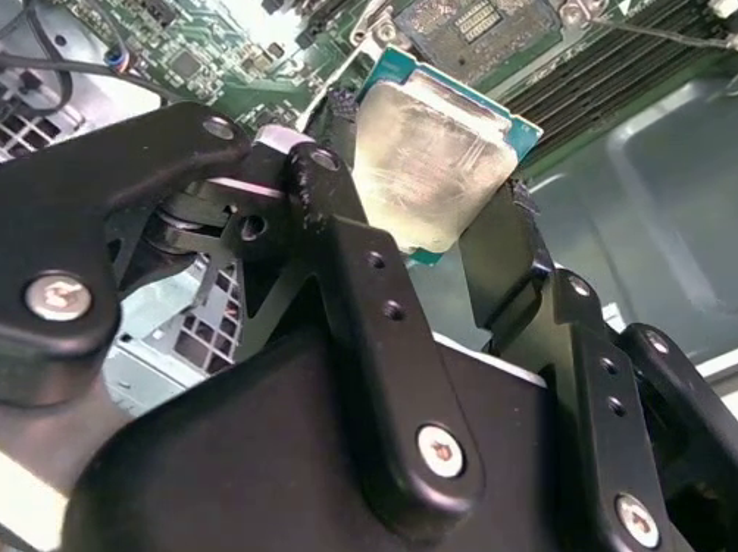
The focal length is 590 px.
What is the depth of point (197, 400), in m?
0.06
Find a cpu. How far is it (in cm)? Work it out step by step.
Position in the image: (437, 171)
Opposite edges: (354, 122), (488, 201)
Apparent span = √((488 − 354)² + (201 − 122)²) = 156 px
True span ≈ 4.0 cm
Depth = focal length × true span ÷ apparent span = 590 × 4.0 ÷ 156 = 15.1 cm
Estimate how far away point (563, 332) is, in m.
0.10
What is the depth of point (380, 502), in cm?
5.9
